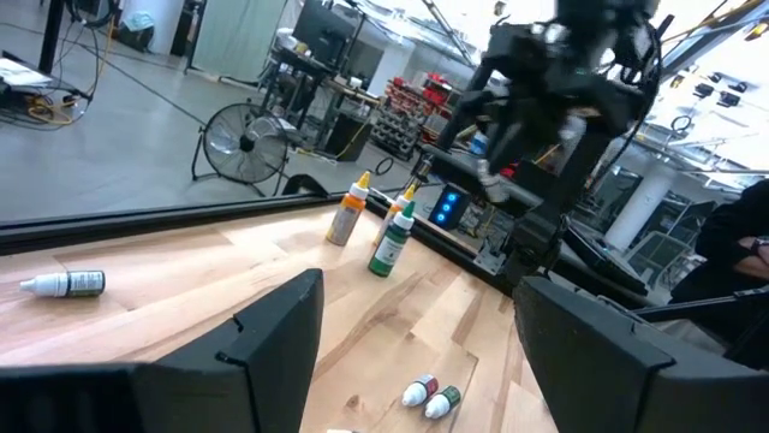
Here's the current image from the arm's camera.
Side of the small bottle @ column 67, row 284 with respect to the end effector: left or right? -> left
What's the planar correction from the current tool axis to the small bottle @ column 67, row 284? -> left by 10.2 inches; down by 3.7 inches
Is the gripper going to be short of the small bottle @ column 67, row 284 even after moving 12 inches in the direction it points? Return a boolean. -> false
